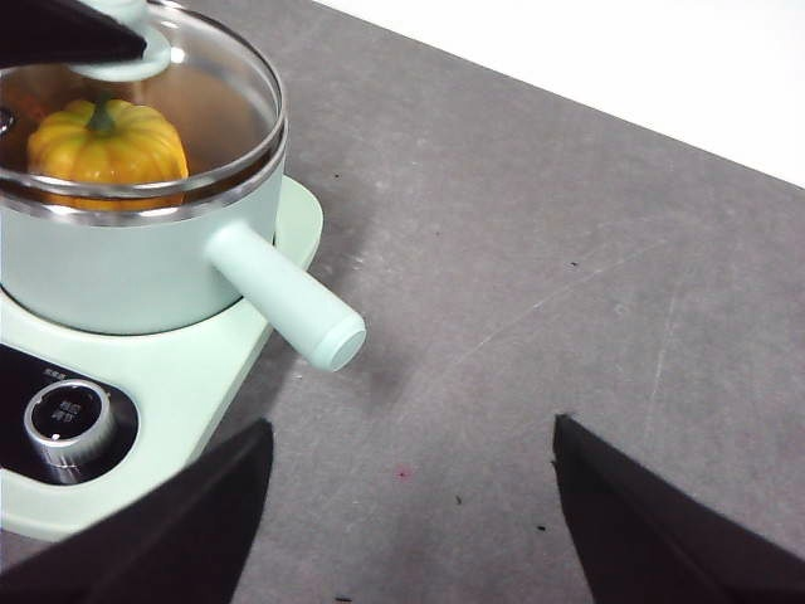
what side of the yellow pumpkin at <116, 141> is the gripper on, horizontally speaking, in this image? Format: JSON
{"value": "right"}
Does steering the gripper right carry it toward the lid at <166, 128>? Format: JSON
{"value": false}
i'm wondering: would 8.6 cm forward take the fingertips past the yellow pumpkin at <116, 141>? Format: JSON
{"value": false}
